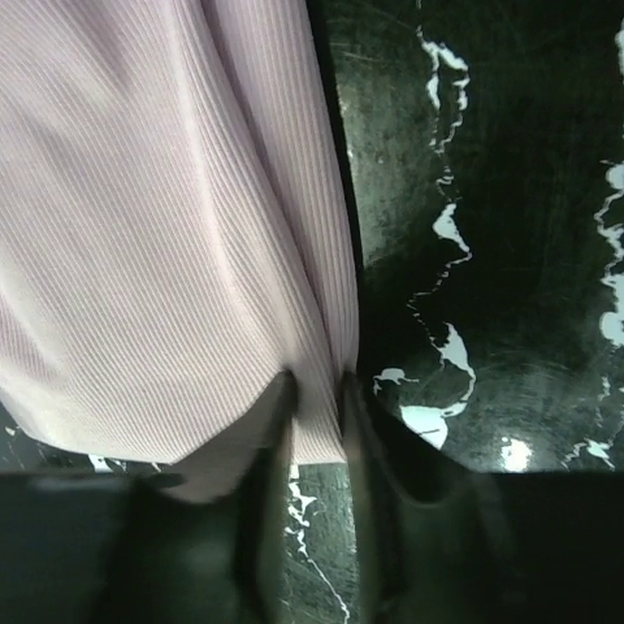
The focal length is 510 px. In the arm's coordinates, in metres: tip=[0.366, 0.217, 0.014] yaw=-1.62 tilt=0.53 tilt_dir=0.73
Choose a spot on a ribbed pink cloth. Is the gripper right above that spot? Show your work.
Ribbed pink cloth: at (126, 234)
Where the gripper would land: (317, 383)
Gap right in the picture ≈ -0.050 m
Gap up in the picture ≈ 0.044 m
Picture right, in the arm's axes = (cos(yaw), sin(yaw)) = (cos(-1.62), sin(-1.62)) = (-0.049, -0.999)
Picture up, in the arm's axes = (-sin(yaw), cos(yaw)) = (0.999, -0.049)
Move = gap right × picture right + gap up × picture up = -0.050 × (-0.049, -0.999) + 0.044 × (0.999, -0.049) = (0.046, 0.048) m
Target = tip + move = (0.366, 0.217) + (0.046, 0.048) = (0.412, 0.265) m
Length of the move = √(0.046² + 0.048²) = 0.066 m
Lined up (within 0.02 m)? 0.066 ≥ 0.02, so no
